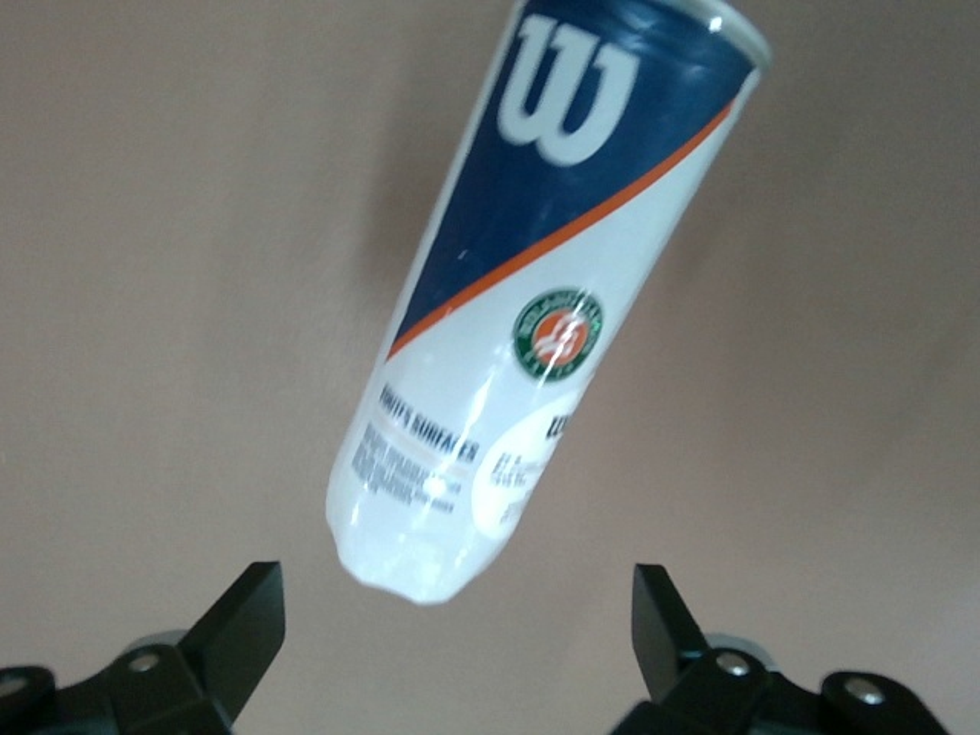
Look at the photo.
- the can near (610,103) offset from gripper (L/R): 0.04 m to the right
